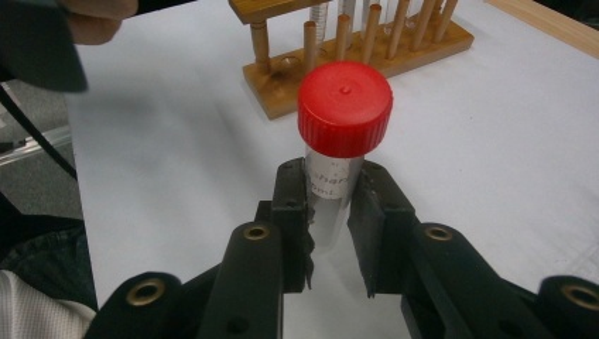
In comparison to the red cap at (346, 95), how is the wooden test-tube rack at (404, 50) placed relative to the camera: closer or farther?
farther
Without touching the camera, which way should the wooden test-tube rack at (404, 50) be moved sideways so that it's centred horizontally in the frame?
left
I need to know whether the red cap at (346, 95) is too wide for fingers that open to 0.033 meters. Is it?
No.
